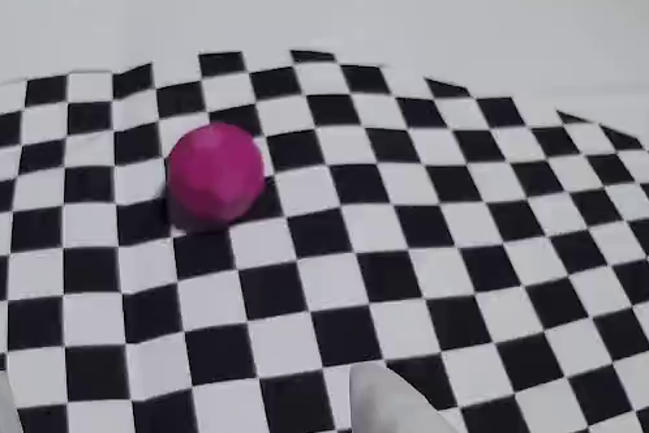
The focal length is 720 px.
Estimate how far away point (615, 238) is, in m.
0.26
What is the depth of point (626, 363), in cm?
22.2
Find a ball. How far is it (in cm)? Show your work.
Pixel: (216, 170)
Endpoints: (216, 123), (216, 222)
Span in the image = 222 - 123 = 99 px
True span ~ 3.3 cm
Distance = focal length * true span / span in the image = 720 * 3.3 / 99 = 24.0 cm
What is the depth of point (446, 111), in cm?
29.7
